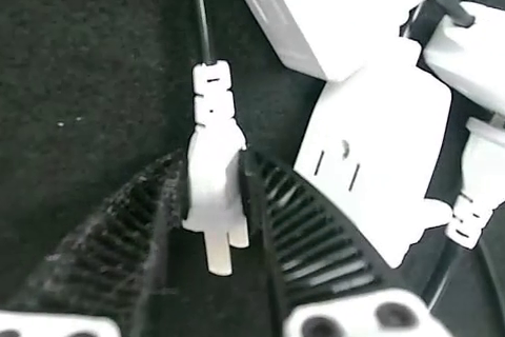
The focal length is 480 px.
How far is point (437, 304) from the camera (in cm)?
17.2
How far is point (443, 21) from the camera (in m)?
0.13
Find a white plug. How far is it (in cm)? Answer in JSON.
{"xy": [215, 134], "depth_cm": 11.7}
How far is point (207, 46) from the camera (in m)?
0.12
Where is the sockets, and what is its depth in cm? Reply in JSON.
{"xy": [366, 156], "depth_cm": 11.5}
